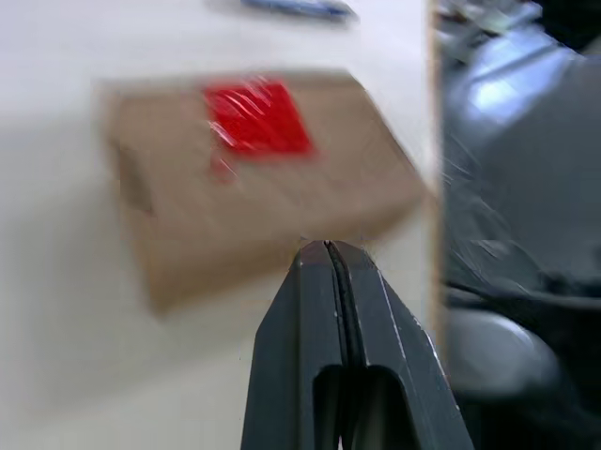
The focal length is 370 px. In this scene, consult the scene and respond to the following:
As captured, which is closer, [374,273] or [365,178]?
[374,273]

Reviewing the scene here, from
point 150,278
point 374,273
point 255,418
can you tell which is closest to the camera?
point 255,418

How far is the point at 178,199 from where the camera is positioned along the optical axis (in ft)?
0.472

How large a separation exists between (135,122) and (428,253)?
0.190m

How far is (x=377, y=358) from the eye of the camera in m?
0.057

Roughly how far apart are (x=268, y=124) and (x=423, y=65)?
0.800 feet

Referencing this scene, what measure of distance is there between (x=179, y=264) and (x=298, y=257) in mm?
68

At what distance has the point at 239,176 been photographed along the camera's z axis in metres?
0.156

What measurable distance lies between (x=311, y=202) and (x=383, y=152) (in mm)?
57

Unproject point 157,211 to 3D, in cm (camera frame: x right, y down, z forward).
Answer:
(-5.4, -0.5, 13.9)

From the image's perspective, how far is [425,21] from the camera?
38.7cm

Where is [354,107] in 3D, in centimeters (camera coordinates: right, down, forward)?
(3.0, -6.4, 19.9)

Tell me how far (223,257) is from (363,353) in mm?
97

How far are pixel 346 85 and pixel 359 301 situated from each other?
0.167 m

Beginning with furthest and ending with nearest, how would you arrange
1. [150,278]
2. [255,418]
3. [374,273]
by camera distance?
[150,278]
[374,273]
[255,418]

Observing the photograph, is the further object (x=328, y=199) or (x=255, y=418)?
(x=328, y=199)

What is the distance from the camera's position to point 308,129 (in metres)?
0.181

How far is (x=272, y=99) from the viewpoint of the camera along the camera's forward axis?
0.182m

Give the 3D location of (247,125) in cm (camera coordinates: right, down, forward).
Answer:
(-2.4, -4.6, 17.0)

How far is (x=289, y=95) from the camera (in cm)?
18.7

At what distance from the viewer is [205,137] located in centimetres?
16.0

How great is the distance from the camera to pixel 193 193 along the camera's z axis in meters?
0.147

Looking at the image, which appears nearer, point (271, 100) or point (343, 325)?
point (343, 325)
